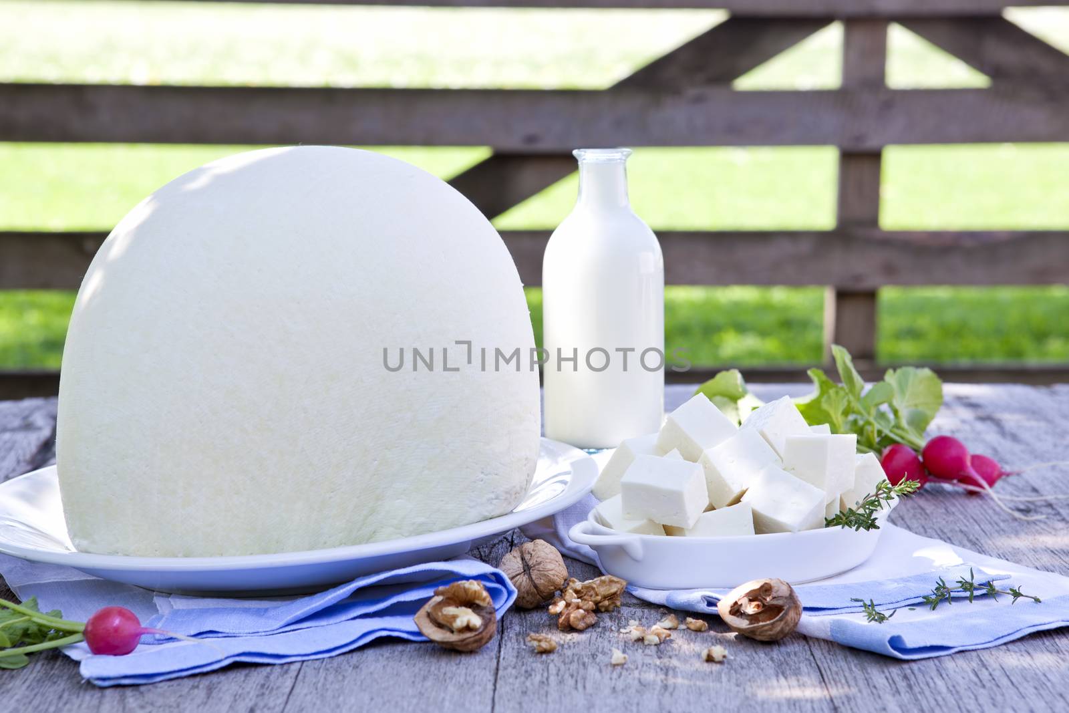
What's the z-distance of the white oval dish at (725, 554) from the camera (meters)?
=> 0.867 meters.
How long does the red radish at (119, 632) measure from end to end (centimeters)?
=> 5.7 centimeters.
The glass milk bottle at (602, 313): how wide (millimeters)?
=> 82 millimeters.
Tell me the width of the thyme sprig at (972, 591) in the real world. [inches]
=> 0.7 inches.
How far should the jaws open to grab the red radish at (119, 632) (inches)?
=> 0.9 inches.
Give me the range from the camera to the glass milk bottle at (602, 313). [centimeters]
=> 112.9 centimeters.
